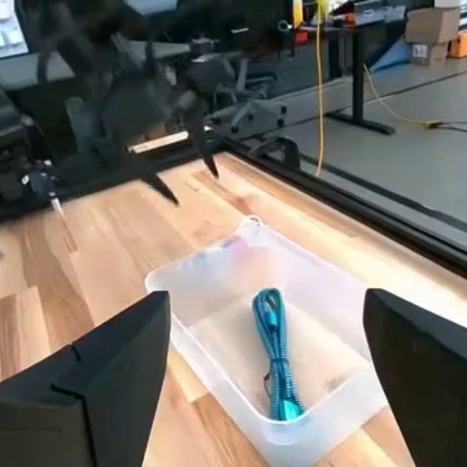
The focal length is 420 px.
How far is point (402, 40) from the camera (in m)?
4.14
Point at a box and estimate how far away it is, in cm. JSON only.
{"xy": [214, 279], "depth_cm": 39.3}
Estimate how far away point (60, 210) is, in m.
0.64
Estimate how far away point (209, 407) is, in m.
0.32
